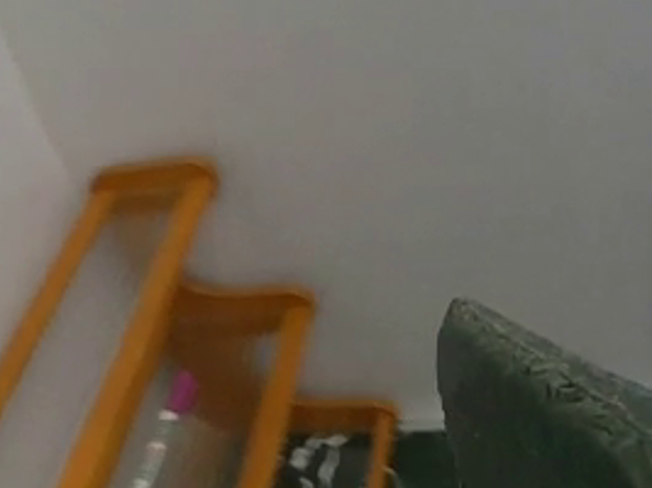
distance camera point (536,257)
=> around 76.3 centimeters
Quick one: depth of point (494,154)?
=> around 71.2 centimeters
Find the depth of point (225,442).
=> around 72.2 centimeters
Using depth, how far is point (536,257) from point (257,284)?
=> around 21.9 centimeters
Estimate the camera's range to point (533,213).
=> around 73.9 centimeters
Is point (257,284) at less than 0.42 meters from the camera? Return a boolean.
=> false
